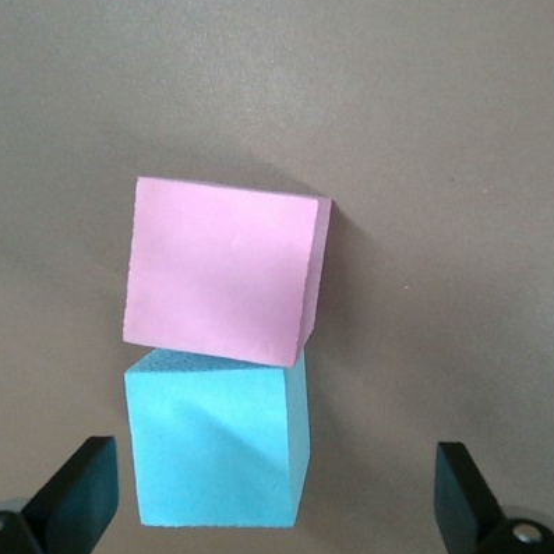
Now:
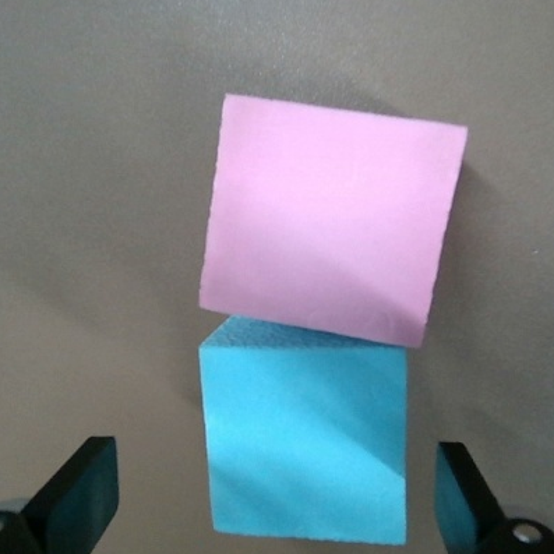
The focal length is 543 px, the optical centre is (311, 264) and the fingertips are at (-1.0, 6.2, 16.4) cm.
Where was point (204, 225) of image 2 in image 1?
[126, 276]
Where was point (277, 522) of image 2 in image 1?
[192, 514]
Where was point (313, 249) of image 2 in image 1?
[208, 293]
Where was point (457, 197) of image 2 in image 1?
[334, 246]
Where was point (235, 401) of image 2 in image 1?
[154, 414]
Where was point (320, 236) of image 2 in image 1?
[213, 284]
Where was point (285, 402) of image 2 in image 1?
[194, 414]
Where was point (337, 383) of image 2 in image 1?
[232, 397]
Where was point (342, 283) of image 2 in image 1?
[232, 320]
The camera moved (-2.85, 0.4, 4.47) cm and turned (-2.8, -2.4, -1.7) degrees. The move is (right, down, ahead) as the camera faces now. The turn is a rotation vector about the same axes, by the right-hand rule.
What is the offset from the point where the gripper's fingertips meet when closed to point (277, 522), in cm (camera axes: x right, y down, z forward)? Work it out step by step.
Same point in image 1: (192, 514)
Lens distortion: small
Corrected for the turn = (192, 514) rotated by (2.8, 2.4, 1.7) degrees = (211, 477)
Shift in x = 211 - 277 = -66 px
Pixels from centre = 211 - 311 = -100 px
Depth = (focal length * move right - pixels from centre * move ahead) / shift = (543 * (-2.85) - (-100) * 4.47) / (-66) = (-1547.55 - (-447)) / (-66) = -1100.55 / (-66) = 16.7 cm
Right of the camera = (x - centre x) * depth / focal length = (277 - 311) * 16.7 / 543 = -1.0 cm
Down from the camera = (y - centre y) * depth / focal length = (522 - 264) * 16.7 / 543 = 7.9 cm
Offset = (right, down, depth) - fingertips = (-1.0, 7.9, 16.7) - (-1.0, 6.2, 16.4) = (0.0, 1.7, 0.3) cm
Between the fingers? no
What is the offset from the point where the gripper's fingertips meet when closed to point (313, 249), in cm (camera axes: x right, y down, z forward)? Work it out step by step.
Same point in image 1: (208, 293)
Lens distortion: small
Corrected for the turn = (208, 293) rotated by (2.8, 2.4, 1.7) degrees = (231, 264)
Shift in x = 231 - 313 = -82 px
Pixels from centre = 231 - 311 = -80 px
Depth = (focal length * move right - pixels from centre * move ahead) / shift = (543 * (-2.85) - (-80) * 4.47) / (-82) = (-1547.55 - (-357.6)) / (-82) = -1189.95 / (-82) = 14.5 cm
Right of the camera = (x - centre x) * depth / focal length = (313 - 311) * 14.5 / 543 = 0.1 cm
Down from the camera = (y - centre y) * depth / focal length = (249 - 264) * 14.5 / 543 = -0.4 cm
Offset = (right, down, depth) - fingertips = (0.1, -0.4, 14.5) - (-1.0, 6.2, 16.4) = (1.1, -6.6, -1.9) cm
Between the fingers? no
